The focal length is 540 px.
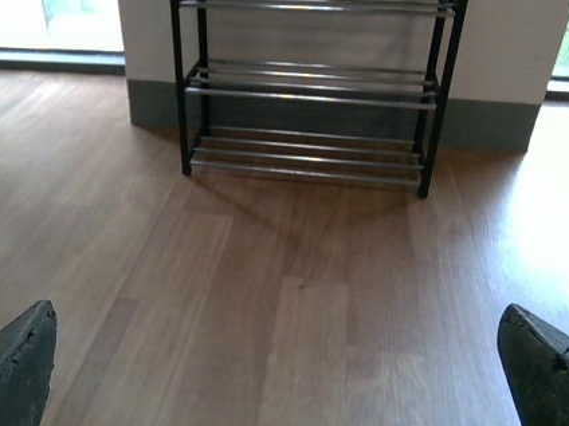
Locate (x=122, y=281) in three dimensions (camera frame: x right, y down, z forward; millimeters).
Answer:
(-272, 116, 880)

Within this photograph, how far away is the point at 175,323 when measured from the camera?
815 millimetres

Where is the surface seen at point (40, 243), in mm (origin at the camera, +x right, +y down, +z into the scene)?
(-448, 56, 948)

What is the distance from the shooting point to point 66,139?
1.261m

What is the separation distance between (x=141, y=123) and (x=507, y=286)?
89.3 cm

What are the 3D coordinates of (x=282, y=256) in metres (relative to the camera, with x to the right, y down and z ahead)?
(-0.005, 0.076, 0.947)

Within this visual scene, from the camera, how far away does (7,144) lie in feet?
4.025

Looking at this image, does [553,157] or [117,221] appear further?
[553,157]

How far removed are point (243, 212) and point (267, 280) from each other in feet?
0.647

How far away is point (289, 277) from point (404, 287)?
0.189m

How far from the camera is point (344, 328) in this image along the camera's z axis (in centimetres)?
82.0

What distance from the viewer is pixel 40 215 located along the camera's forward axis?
1014mm

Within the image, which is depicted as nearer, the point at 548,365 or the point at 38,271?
the point at 548,365

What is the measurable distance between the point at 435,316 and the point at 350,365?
170mm

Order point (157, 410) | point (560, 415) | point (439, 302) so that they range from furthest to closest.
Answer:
1. point (439, 302)
2. point (157, 410)
3. point (560, 415)

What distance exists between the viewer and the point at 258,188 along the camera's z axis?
1.123 metres

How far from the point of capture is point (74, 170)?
114.9cm

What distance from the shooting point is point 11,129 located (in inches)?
50.86

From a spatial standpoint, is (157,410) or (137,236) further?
(137,236)

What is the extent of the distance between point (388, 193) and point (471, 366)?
440mm

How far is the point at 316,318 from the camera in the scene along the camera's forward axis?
2.737 feet

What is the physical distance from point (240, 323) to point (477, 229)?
1.646 feet

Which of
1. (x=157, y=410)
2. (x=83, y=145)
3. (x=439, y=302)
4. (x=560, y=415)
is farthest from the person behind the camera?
(x=83, y=145)
